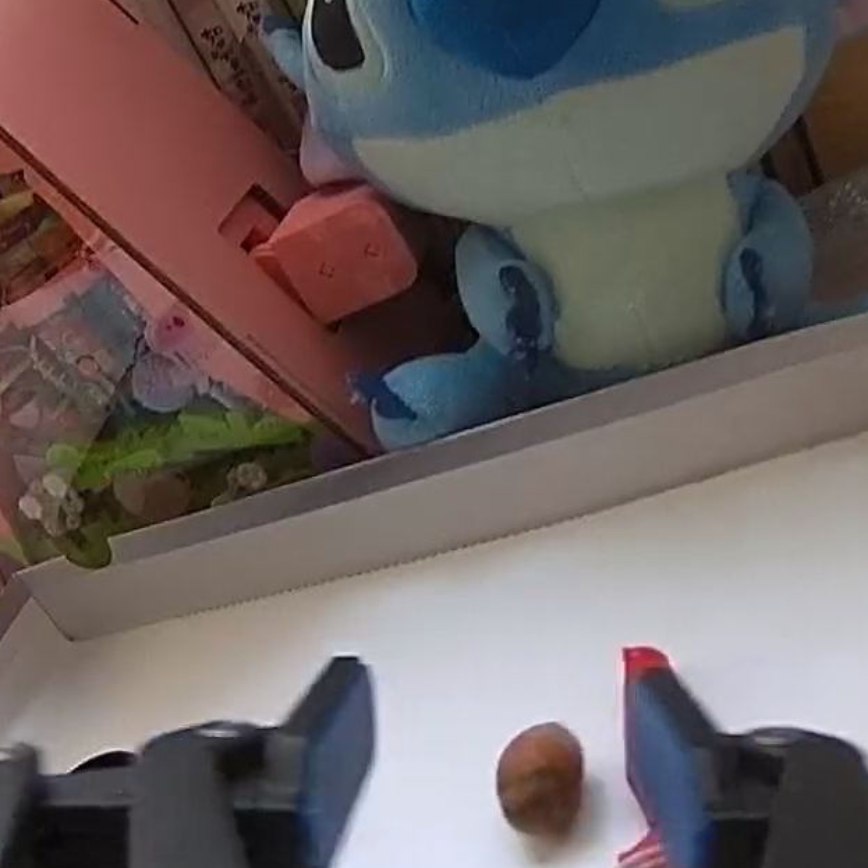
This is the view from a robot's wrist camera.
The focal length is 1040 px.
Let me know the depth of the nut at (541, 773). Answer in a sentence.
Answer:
Looking through the camera, the nut at (541, 773) is about 19.6 cm away.
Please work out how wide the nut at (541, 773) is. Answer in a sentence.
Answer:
Measured across, the nut at (541, 773) comes to 1.7 cm.
